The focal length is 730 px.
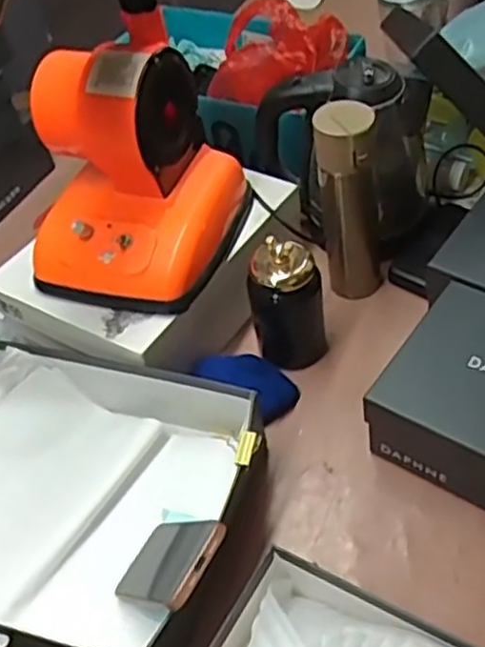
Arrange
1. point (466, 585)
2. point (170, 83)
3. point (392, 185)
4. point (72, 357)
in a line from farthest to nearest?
1. point (392, 185)
2. point (72, 357)
3. point (170, 83)
4. point (466, 585)

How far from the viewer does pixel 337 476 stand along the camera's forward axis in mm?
736

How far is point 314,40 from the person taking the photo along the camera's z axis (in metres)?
0.933

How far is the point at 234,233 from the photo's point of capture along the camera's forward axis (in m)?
0.822

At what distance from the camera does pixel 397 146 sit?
887 mm

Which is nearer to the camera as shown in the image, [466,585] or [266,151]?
[466,585]

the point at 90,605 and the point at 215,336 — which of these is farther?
the point at 215,336

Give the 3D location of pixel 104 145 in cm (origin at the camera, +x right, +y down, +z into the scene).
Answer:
(-12.9, -17.3, 73.5)

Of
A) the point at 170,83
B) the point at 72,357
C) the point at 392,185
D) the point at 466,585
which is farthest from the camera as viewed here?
the point at 392,185

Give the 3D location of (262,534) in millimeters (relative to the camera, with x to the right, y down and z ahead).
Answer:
(22, 201, 701)

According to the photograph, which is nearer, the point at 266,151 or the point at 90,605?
the point at 90,605

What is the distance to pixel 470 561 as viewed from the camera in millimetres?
643

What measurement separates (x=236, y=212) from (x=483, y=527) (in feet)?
1.388

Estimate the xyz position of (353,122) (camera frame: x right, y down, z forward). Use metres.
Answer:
(0.114, -0.201, 0.721)

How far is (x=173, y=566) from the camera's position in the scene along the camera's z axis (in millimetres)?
617

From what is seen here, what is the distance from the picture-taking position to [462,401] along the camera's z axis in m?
0.644

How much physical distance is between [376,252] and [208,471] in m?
0.335

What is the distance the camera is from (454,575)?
2.102ft

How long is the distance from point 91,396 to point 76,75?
0.326 meters

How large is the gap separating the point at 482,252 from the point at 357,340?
0.181m

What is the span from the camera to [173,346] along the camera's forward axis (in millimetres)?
872

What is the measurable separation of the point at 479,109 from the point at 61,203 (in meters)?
0.463

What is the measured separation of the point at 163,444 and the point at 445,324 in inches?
12.49
